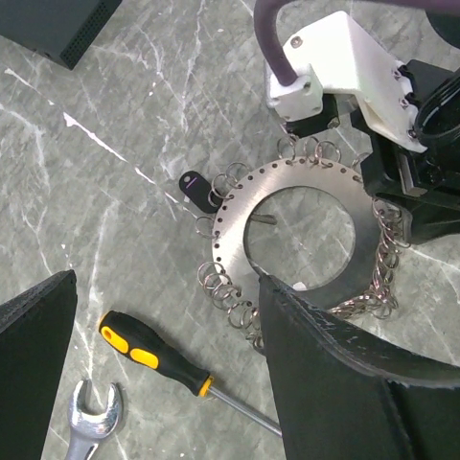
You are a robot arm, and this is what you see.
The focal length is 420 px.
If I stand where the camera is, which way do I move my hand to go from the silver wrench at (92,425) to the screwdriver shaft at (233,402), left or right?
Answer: Right.
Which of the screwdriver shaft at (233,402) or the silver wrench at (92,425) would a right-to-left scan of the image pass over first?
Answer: The screwdriver shaft.
